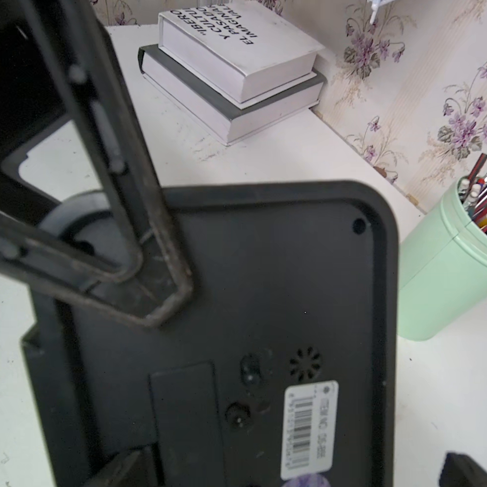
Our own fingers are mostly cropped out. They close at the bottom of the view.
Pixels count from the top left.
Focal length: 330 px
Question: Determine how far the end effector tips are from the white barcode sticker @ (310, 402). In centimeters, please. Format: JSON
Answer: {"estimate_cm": 1.9}

